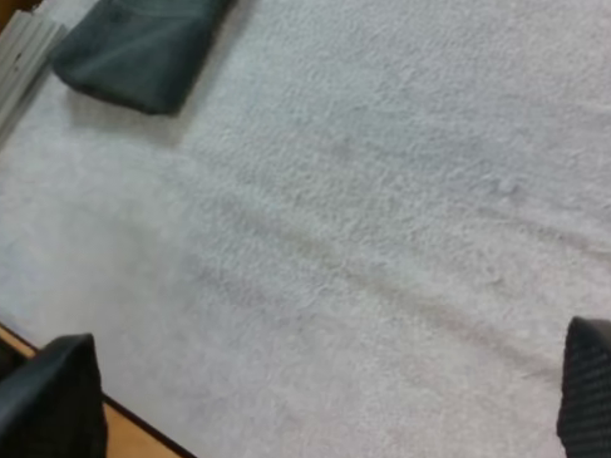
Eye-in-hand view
The spot at pixel (579, 353) or the spot at pixel (208, 212): which one is farther away from the camera? -> I'd go with the spot at pixel (208, 212).
The spot at pixel (477, 153) or the spot at pixel (166, 47): which one is farther away from the camera? -> I'd go with the spot at pixel (166, 47).
The spot at pixel (107, 266) or the spot at pixel (461, 168): which one is farther away from the camera? -> I'd go with the spot at pixel (107, 266).
Between the spot at pixel (461, 168) and the spot at pixel (166, 47), how far is it, in inches? Round it. -> Around 11 inches.
What's the z-distance of the spot at pixel (180, 330) from the camera, in inches? Round it. -> Roughly 21 inches from the viewpoint.
Roughly how far is the spot at pixel (180, 330) from the spot at pixel (208, 212) in the actual scene, in inches? Round it. -> I get 4 inches.
